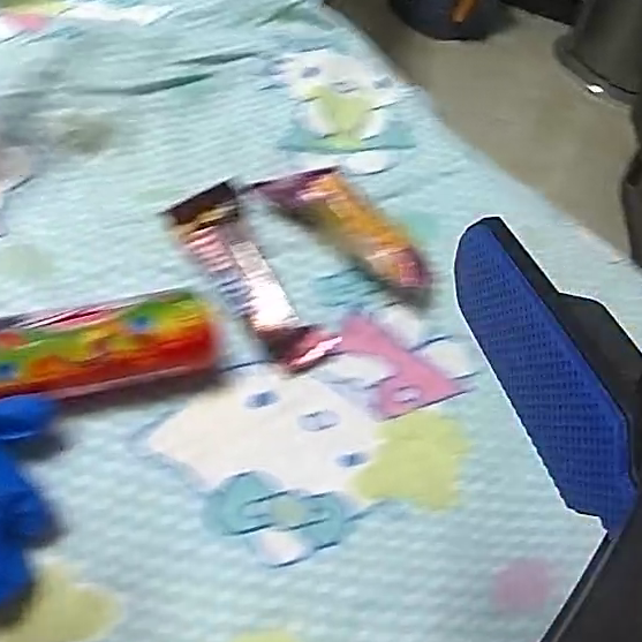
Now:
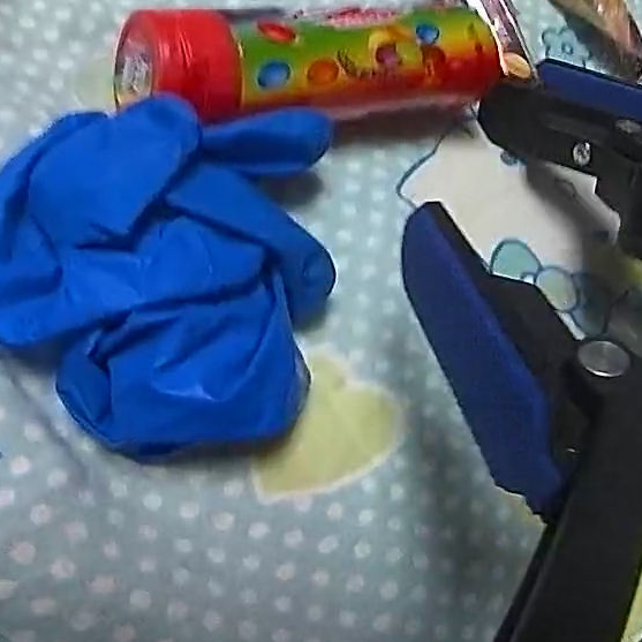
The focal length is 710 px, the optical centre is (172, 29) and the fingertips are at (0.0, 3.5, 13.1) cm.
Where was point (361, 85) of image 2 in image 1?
[86, 371]
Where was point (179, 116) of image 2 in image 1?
out of view
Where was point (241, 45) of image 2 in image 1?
out of view
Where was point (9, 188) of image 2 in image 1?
out of view
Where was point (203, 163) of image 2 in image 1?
out of view
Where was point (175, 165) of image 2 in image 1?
out of view
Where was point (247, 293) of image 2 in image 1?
out of view
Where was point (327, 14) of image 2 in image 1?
[58, 318]
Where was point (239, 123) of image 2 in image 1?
out of view
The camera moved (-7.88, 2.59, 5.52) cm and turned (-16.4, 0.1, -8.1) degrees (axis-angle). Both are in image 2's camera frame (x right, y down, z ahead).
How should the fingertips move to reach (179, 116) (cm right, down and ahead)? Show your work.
Match in image 1: out of view, so can't triangulate
Depth by eye ≈ 12.9 cm
Right of the camera = (x - centre x) · depth / focal length = (179 - 172) · 12.9 / 710 = 0.1 cm
Down from the camera = (y - centre y) · depth / focal length = (116 - 29) · 12.9 / 710 = 1.6 cm
From the fingertips = (right, down, depth) - fingertips = (0.1, 1.6, 12.9) - (0.0, 3.5, 13.1) = (0.1, -1.9, -0.2) cm
Would the fingertips close on that exact spot? no
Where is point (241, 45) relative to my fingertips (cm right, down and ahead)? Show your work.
Match in image 1: out of view, so can't triangulate
Depth by eye ≈ 14.6 cm
Right of the camera = (x - centre x) · depth / focal length = (241 - 172) · 14.6 / 710 = 1.4 cm
Down from the camera = (y - centre y) · depth / focal length = (45 - 29) · 14.6 / 710 = 0.3 cm
From the fingertips = (right, down, depth) - fingertips = (1.4, 0.3, 14.6) - (0.0, 3.5, 13.1) = (1.4, -3.2, 1.5) cm
Would the fingertips close on that exact spot? no
